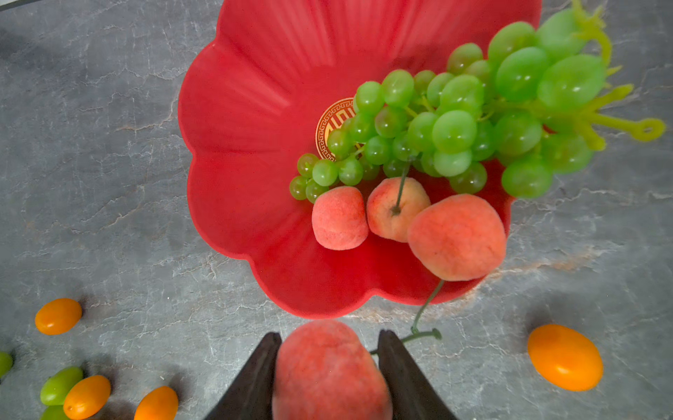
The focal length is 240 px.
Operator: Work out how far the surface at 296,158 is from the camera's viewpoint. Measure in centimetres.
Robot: 21.2
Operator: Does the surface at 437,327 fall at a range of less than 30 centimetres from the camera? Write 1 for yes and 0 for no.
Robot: 1
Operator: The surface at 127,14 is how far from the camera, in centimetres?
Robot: 28.1
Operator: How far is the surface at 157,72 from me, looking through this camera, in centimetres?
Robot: 26.3
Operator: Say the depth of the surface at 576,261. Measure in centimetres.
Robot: 15.9
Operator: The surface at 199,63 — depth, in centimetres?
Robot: 18.6
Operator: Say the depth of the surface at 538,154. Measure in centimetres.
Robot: 11.0
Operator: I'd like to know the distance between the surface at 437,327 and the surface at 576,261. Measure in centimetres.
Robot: 10.1
